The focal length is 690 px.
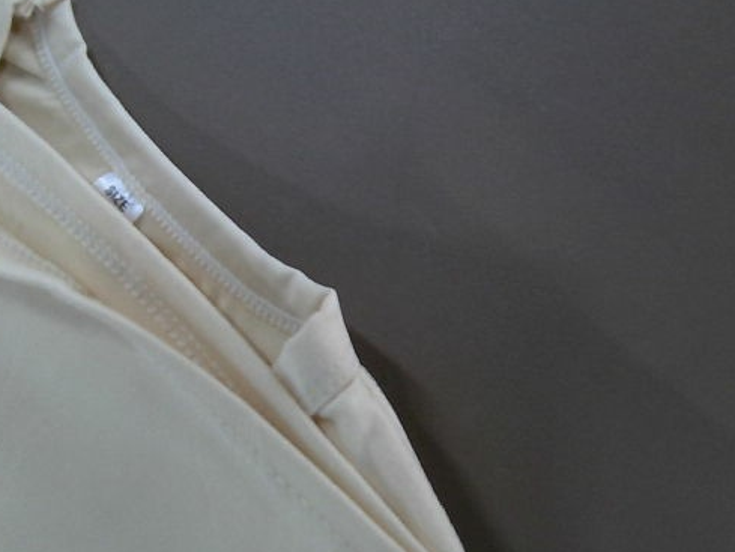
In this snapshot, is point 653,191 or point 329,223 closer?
point 653,191

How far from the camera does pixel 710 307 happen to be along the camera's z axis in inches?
7.31

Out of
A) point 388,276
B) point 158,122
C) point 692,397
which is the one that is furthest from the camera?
point 158,122

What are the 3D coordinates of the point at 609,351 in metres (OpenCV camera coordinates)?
(0.069, 0.021, 0.193)

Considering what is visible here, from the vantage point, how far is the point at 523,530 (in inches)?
7.79

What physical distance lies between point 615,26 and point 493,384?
10.8 centimetres

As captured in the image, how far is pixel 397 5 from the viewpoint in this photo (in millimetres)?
211

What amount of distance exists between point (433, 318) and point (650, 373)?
0.063m

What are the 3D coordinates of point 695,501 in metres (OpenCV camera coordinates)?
(0.090, 0.062, 0.186)

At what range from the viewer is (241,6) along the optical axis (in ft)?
0.740

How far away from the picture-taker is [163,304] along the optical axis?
0.197 metres

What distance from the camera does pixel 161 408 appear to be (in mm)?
192

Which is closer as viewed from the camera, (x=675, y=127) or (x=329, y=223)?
(x=675, y=127)

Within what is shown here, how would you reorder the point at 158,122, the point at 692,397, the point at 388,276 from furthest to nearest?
the point at 158,122 → the point at 388,276 → the point at 692,397

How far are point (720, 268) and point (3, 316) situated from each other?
0.665ft

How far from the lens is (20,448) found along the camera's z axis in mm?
210

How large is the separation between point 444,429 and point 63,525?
0.113 meters

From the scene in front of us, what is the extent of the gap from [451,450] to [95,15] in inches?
7.28

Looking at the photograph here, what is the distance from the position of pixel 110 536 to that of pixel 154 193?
0.099 metres

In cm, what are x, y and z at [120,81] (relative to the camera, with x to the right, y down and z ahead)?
(-8.2, -6.5, 23.8)

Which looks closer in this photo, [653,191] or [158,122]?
[653,191]

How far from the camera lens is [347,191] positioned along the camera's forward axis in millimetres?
215

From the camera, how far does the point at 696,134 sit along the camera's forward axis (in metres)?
0.187
